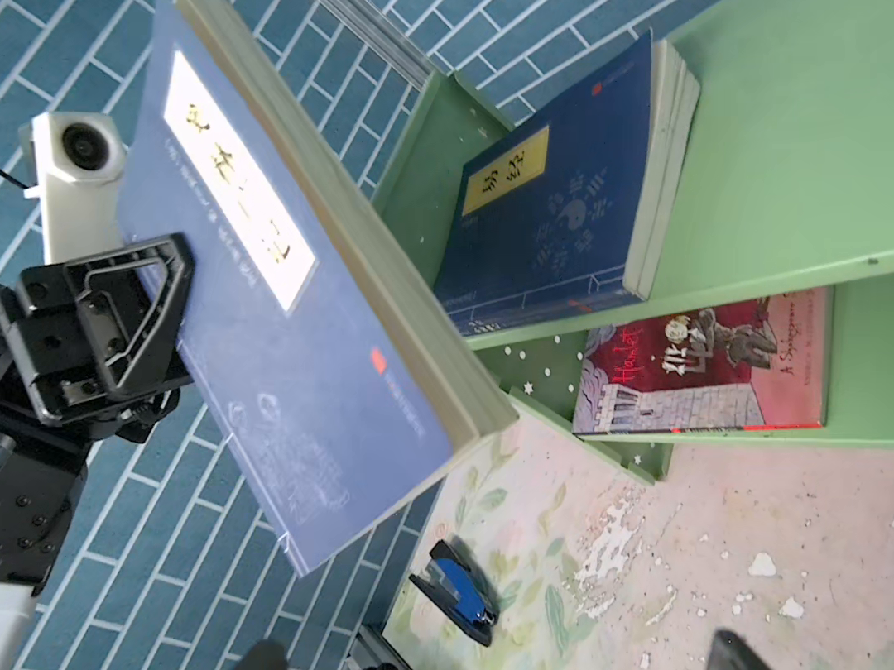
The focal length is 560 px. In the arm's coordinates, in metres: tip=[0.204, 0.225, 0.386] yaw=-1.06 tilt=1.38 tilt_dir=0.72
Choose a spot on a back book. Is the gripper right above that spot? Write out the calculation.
Back book: pixel (723, 367)
Spot straight below the gripper: below the image
Error right in the image ≈ -0.012 m
Error up in the image ≈ 0.235 m
Image right, in the arm's axes = (cos(yaw), sin(yaw)) = (cos(-1.06), sin(-1.06)) = (0.489, -0.872)
Image up, in the arm's axes = (-sin(yaw), cos(yaw)) = (0.872, 0.489)
Move = error right × image right + error up × image up = -0.012 × (0.489, -0.872) + 0.235 × (0.872, 0.489) = (0.199, 0.125) m
New position = tip + move = (0.204, 0.225) + (0.199, 0.125) = (0.403, 0.350) m
Distance to move = √(0.199² + 0.125²) = 0.235 m
Lined up (within 0.02 m)? 0.235 ≥ 0.02, so no
